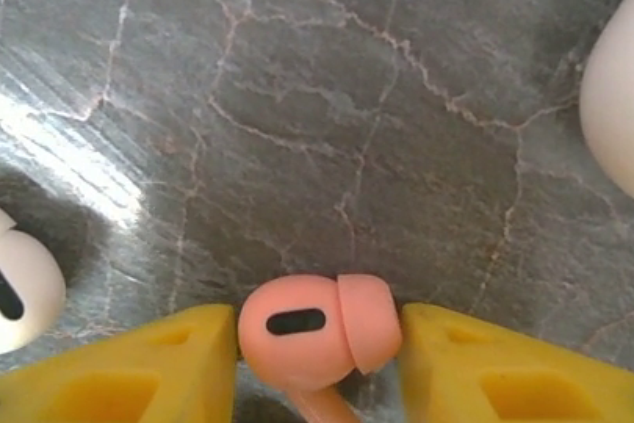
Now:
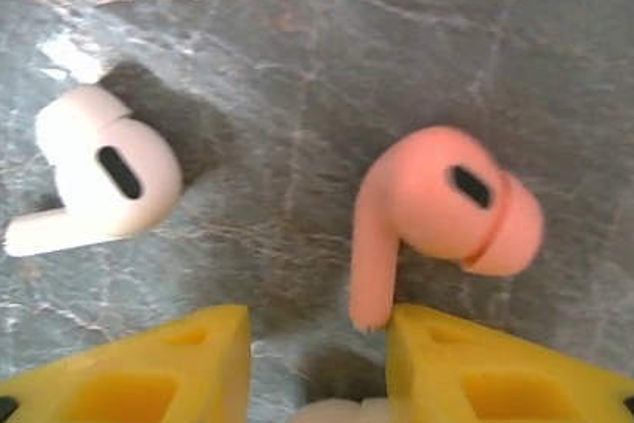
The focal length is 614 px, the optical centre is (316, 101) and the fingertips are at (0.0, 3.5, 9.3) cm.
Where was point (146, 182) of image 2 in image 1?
[27, 302]
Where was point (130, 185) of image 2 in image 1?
[11, 306]
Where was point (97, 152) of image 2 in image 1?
out of view
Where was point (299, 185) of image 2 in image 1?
[182, 290]
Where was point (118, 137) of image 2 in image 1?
[1, 255]
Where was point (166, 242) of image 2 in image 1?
[53, 341]
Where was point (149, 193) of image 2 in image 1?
[30, 311]
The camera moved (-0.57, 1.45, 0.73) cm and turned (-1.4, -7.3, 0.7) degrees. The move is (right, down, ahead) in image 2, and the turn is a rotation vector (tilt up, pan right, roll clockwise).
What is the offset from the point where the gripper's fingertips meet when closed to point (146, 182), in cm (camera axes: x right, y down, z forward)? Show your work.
Match in image 1: (27, 302)
Lens distortion: small
Corrected for the turn = (27, 302) rotated by (1.4, 7.3, -0.7) degrees = (122, 279)
Disparity in y = 279 - 182 = 97 px
Pixels from centre = 279 - 101 = 178 px
Depth = (focal length * move down - pixels from centre * move ahead) / disparity = (614 * 1.45 - 178 * 0.73) / 97 = (890.3 - 129.94) / 97 = 760.36 / 97 = 7.8 cm
Right of the camera = (x - centre x) * depth / focal length = (146 - 316) * 7.8 / 614 = -2.2 cm
Down from the camera = (y - centre y) * depth / focal length = (182 - 101) * 7.8 / 614 = 1.0 cm
From the fingertips = (right, down, depth) - fingertips = (-2.2, 1.0, 7.8) - (0.0, 3.5, 9.3) = (-2.2, -2.5, -1.5) cm
Between the fingers? no
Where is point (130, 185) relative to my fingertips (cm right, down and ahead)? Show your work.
Match in image 1: (11, 306)
Lens distortion: small
Corrected for the turn = (11, 306) rotated by (1.4, 7.3, -0.7) degrees = (107, 282)
Disparity in y = 282 - 185 = 97 px
Pixels from centre = 282 - 101 = 181 px
Depth = (focal length * move down - pixels from centre * move ahead) / disparity = (614 * 1.45 - 181 * 0.73) / 97 = (890.3 - 132.13) / 97 = 758.17 / 97 = 7.8 cm
Right of the camera = (x - centre x) * depth / focal length = (130 - 316) * 7.8 / 614 = -2.4 cm
Down from the camera = (y - centre y) * depth / focal length = (185 - 101) * 7.8 / 614 = 1.1 cm
From the fingertips = (right, down, depth) - fingertips = (-2.4, 1.1, 7.8) - (0.0, 3.5, 9.3) = (-2.4, -2.4, -1.5) cm
Between the fingers? no
